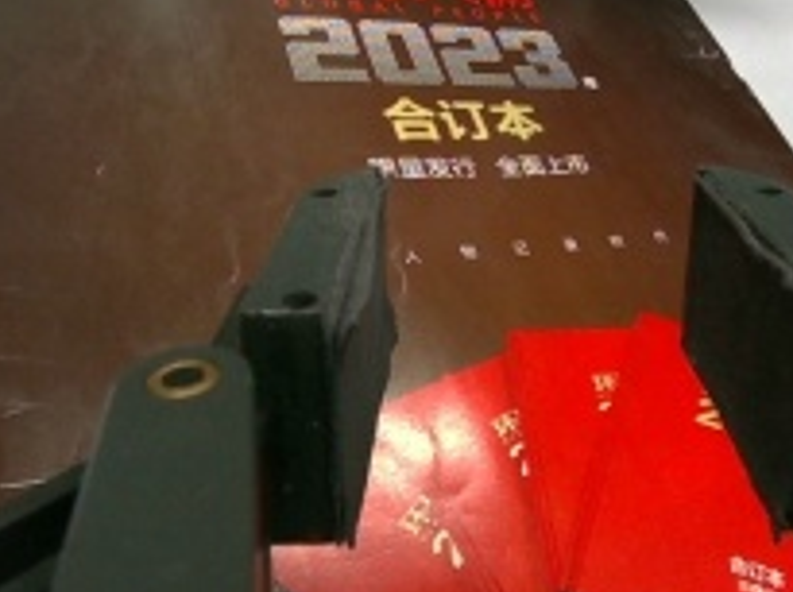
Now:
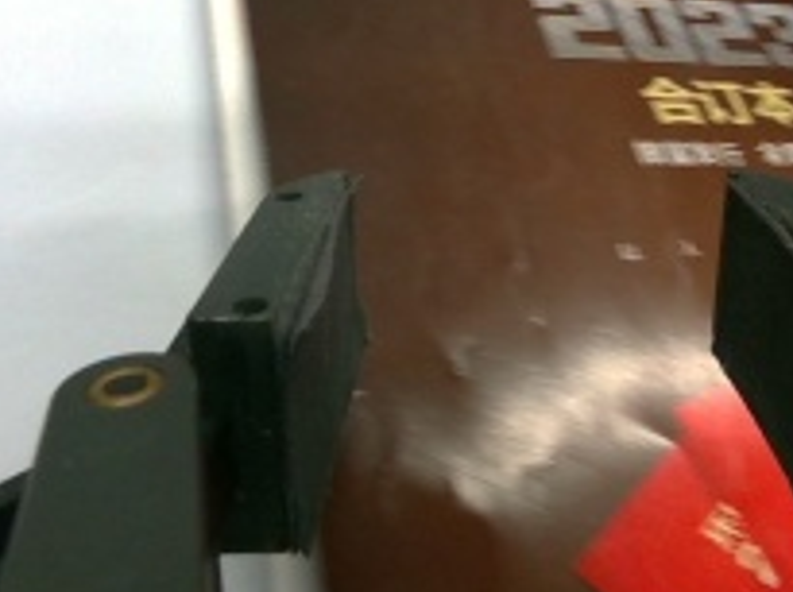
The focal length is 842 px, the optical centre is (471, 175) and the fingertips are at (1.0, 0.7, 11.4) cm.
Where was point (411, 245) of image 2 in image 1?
[120, 259]
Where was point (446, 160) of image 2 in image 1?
[170, 179]
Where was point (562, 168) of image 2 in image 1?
[290, 184]
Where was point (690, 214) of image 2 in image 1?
[416, 225]
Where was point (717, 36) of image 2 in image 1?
[466, 60]
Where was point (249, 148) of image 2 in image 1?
out of view
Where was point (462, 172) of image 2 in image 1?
[185, 189]
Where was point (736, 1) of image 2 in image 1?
[489, 28]
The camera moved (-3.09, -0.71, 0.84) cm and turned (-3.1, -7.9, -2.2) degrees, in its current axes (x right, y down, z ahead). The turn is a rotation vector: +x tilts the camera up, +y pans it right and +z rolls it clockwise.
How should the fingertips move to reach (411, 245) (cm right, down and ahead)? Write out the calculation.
Same point in image 1: (120, 259)
Lens distortion: small
Without the rotation = (120, 259) rotated by (3.1, 7.9, 2.2) degrees = (249, 200)
Disparity in x = 249 − 411 = -162 px
Pixels from centre = 249 − 471 = -222 px
Depth = (focal length × move right − pixels from centre × move ahead) / disparity = (842 × (-3.09) − (-222) × 0.84) / (-162) = (-2601.78 − (-186.48)) / (-162) = -2415.3 / (-162) = 14.9 cm
Right of the camera = (x − centre x) × depth / focal length = (411 − 471) × 14.9 / 842 = -1.1 cm
Down from the camera = (y − centre y) × depth / focal length = (245 − 175) × 14.9 / 842 = 1.2 cm
From the fingertips = (right, down, depth) − fingertips = (-1.1, 1.2, 14.9) − (1.0, 0.7, 11.4) = (-2.1, 0.5, 3.5) cm
Would the fingertips close on that exact spot? no
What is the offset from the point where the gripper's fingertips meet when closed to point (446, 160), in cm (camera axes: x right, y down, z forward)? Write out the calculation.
Same point in image 1: (170, 179)
Lens distortion: small
Without the rotation = (170, 179) rotated by (3.1, 7.9, 2.2) degrees = (296, 125)
Disparity in x = 296 − 446 = -150 px
Pixels from centre = 296 − 471 = -175 px
Depth = (focal length × move right − pixels from centre × move ahead) / disparity = (842 × (-3.09) − (-175) × 0.84) / (-150) = (-2601.78 − (-147)) / (-150) = -2454.78 / (-150) = 16.4 cm
Right of the camera = (x − centre x) × depth / focal length = (446 − 471) × 16.4 / 842 = -0.5 cm
Down from the camera = (y − centre y) × depth / focal length = (160 − 175) × 16.4 / 842 = -0.3 cm
From the fingertips = (right, down, depth) − fingertips = (-0.5, -0.3, 16.4) − (1.0, 0.7, 11.4) = (-1.5, -1.0, 5.0) cm
Would the fingertips close on that exact spot? no
